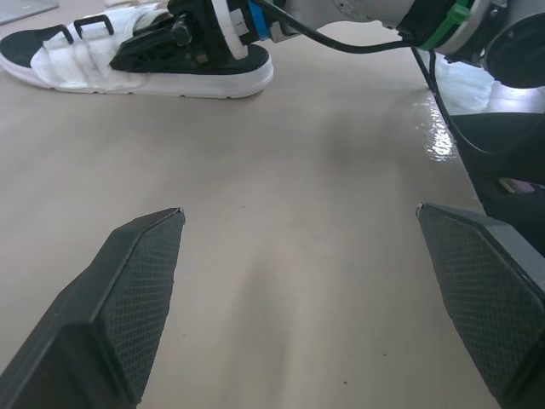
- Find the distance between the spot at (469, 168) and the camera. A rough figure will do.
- 26 cm
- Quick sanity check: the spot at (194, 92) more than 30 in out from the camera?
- no
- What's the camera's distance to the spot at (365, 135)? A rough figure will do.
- 28 cm
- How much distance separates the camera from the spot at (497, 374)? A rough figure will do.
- 7 cm
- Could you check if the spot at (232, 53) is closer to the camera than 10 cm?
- no
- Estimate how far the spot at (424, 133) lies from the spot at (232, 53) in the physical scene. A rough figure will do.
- 17 cm
